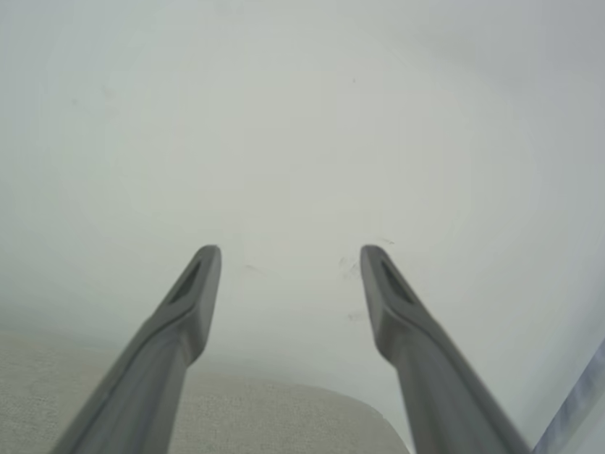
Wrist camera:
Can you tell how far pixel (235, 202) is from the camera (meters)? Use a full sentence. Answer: Pixel (235, 202) lies at roughly 0.54 meters from the camera.
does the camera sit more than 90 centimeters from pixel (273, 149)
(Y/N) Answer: N.
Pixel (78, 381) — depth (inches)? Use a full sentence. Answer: From where the picture was taken, pixel (78, 381) is about 13 inches away.
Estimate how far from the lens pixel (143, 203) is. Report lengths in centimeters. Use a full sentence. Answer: Relative to the camera, pixel (143, 203) sits at a depth of 53 centimeters.
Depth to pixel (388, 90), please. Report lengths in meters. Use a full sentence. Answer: The distance between the lens and pixel (388, 90) is 0.52 meters.
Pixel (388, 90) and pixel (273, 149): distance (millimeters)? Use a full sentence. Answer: Taking depth into account, pixel (388, 90) and pixel (273, 149) are 186 millimeters apart.
